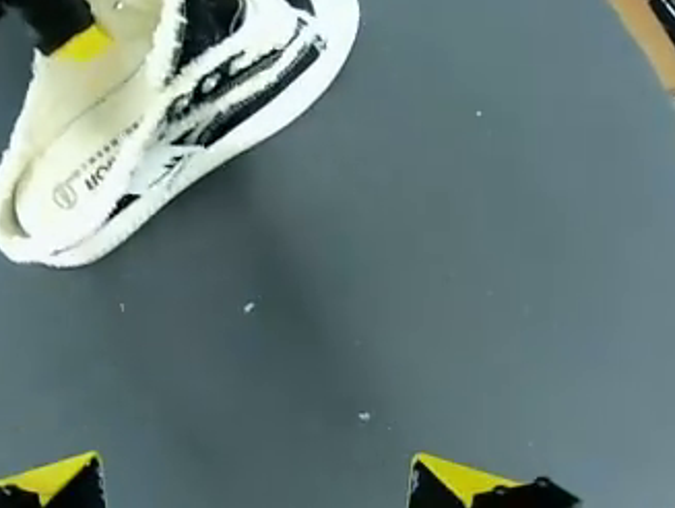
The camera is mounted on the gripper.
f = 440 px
* **lens-to-surface at (393, 399) distance:** 25.4 centimeters
* **lens-to-surface at (337, 496) distance:** 24.1 centimeters
* **lens-to-surface at (463, 345) distance:** 26.6 centimeters
* **lens-to-surface at (325, 122) distance:** 26.8 centimeters
* **lens-to-surface at (133, 275) distance:** 23.5 centimeters
